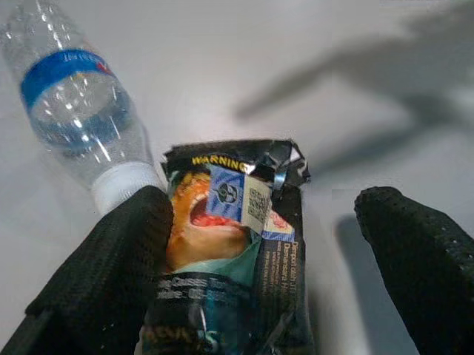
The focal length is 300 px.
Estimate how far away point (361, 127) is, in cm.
15.0
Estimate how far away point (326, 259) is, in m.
0.115
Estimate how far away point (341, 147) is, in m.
0.145
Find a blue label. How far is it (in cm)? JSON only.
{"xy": [61, 64], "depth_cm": 13.7}
